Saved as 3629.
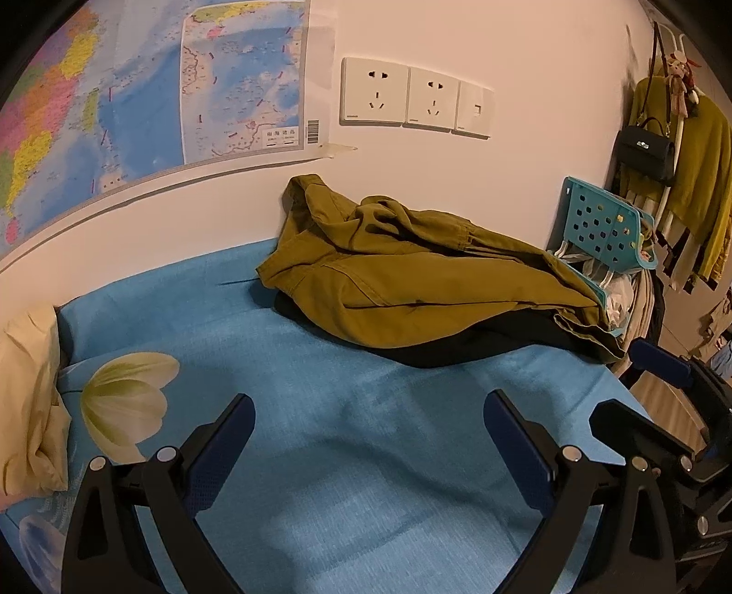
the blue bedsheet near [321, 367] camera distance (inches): 9.6
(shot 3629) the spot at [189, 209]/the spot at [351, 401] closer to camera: spot at [351, 401]
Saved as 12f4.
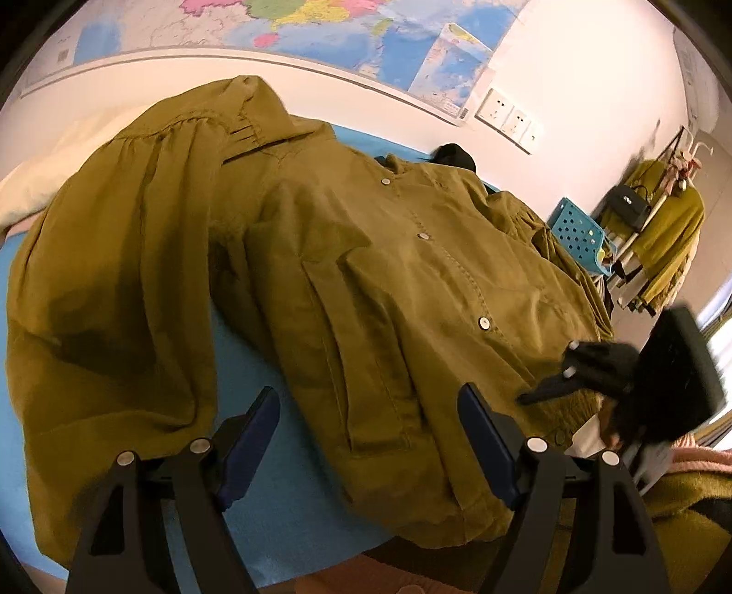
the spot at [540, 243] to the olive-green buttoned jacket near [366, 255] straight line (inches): 18.8
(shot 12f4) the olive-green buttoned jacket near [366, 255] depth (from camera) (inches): 7.8
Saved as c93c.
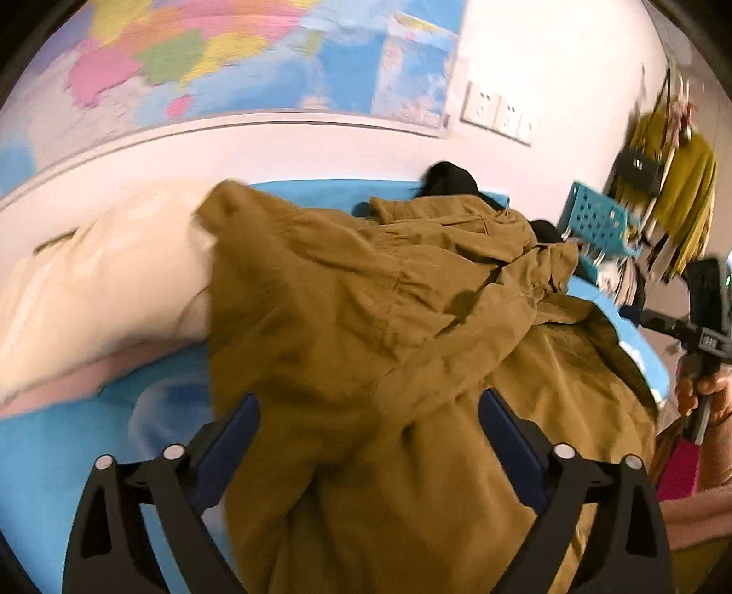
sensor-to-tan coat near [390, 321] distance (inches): 8.9
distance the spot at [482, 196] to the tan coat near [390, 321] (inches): 14.7
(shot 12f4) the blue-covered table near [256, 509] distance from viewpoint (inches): 4.7
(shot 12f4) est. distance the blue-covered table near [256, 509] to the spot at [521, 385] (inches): 8.3
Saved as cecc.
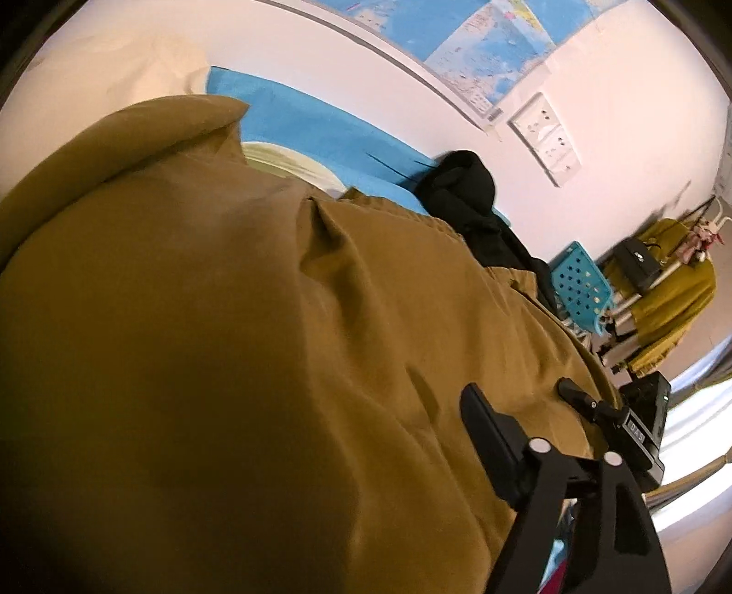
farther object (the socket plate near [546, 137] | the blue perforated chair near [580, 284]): blue perforated chair
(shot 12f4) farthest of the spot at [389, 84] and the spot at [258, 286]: spot at [389, 84]
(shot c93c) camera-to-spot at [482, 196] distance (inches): 18.5
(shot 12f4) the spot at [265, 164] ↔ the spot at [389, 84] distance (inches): 13.8
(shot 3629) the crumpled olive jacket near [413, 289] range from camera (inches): 9.5
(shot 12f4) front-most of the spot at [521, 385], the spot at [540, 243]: spot at [521, 385]
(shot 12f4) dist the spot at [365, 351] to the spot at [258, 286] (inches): 3.3
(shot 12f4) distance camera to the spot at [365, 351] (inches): 6.5
